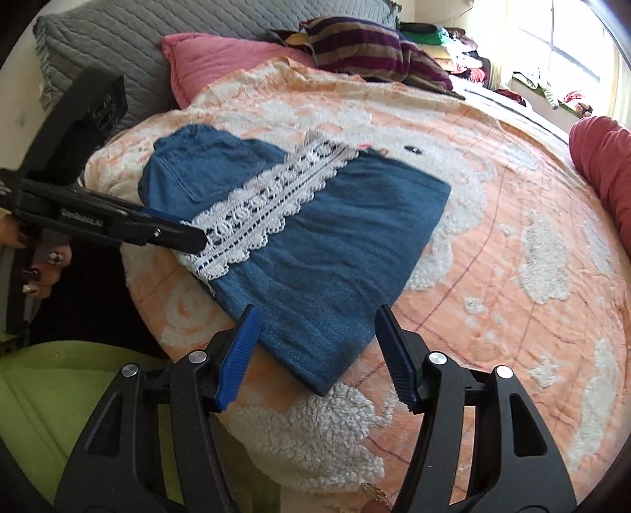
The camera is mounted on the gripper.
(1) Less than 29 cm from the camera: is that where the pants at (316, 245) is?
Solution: yes
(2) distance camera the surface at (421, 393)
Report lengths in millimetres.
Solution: Estimated at 61 mm.
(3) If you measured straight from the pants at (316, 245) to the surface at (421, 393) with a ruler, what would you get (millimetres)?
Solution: Straight line: 121 mm.
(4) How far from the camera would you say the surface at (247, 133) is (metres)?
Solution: Its depth is about 0.387 m.
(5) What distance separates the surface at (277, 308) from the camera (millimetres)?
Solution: The camera is 138 mm from the surface at (277, 308).
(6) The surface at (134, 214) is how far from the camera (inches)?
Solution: Roughly 4.5 in.
